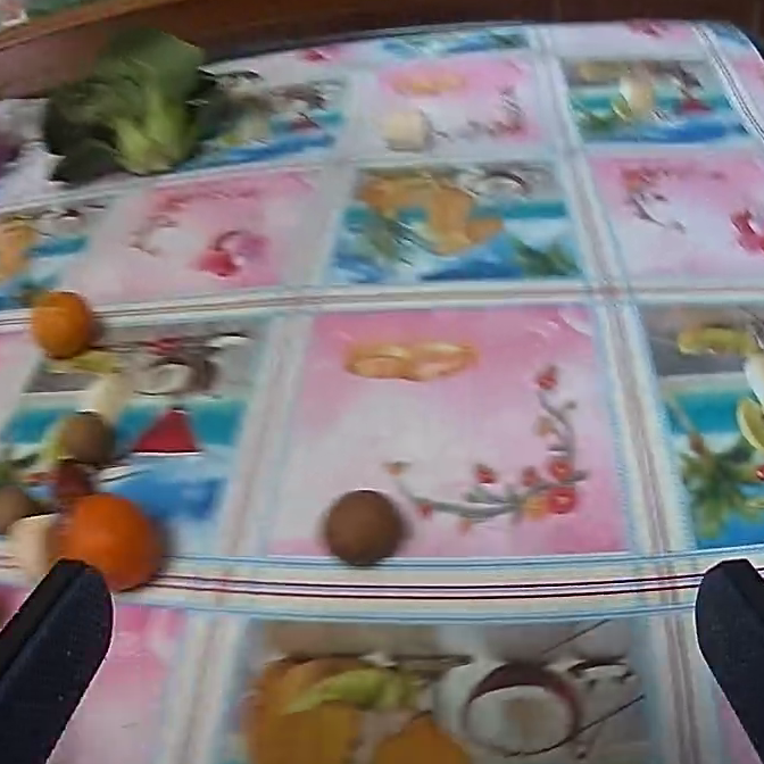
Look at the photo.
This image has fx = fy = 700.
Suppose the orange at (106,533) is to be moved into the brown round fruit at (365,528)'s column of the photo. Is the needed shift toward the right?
yes
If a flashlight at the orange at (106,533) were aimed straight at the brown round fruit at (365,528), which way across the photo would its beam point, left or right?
right
